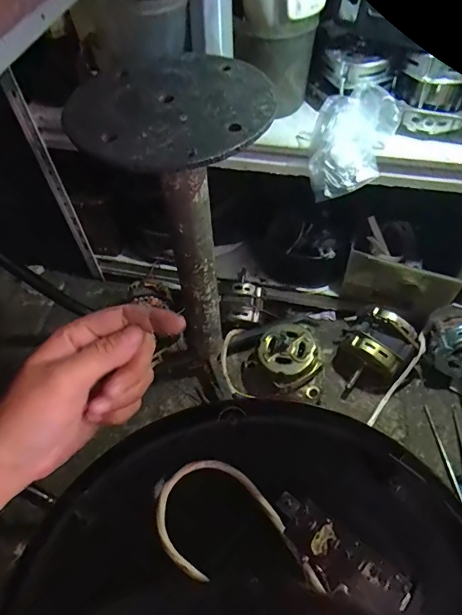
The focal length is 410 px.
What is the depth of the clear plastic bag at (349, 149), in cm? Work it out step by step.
Endpoints: (368, 83), (320, 201)
True span ≈ 18.3 cm
Apparent span = √((368 - 320)² + (201 - 83)²) = 127 px
Distance from the camera = focal length · true span / apparent span = 410 · 18.3 / 127 = 59.1 cm
